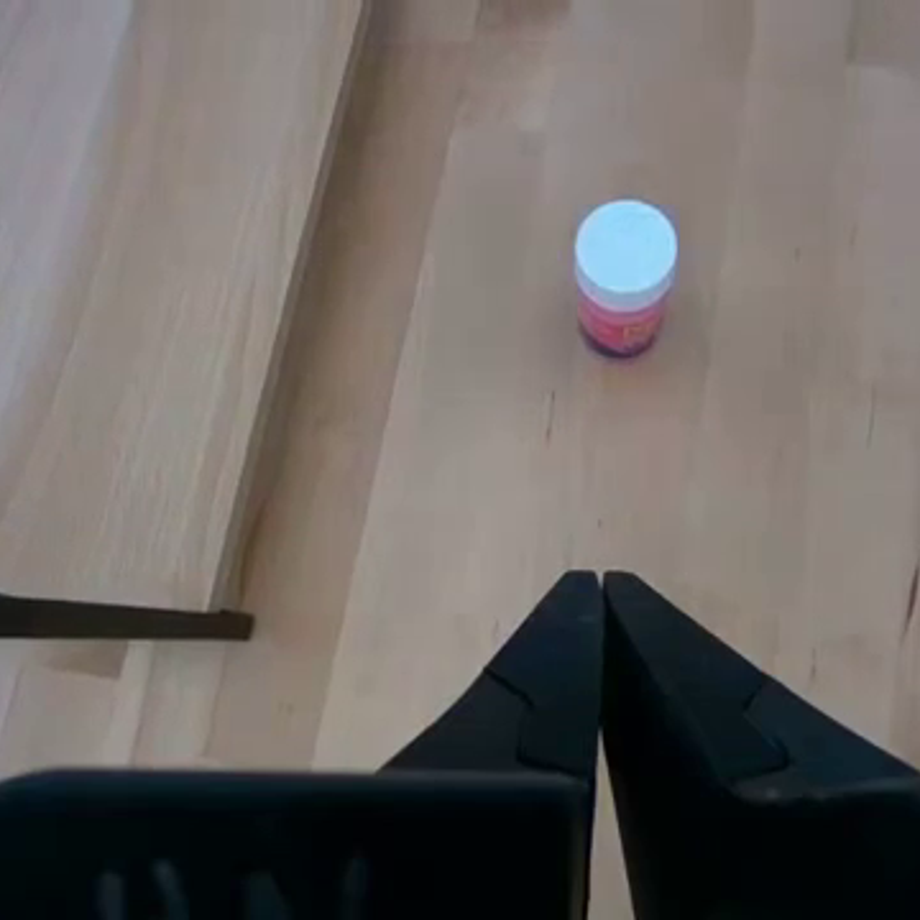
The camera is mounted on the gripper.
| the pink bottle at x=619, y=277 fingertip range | 22.5 cm |
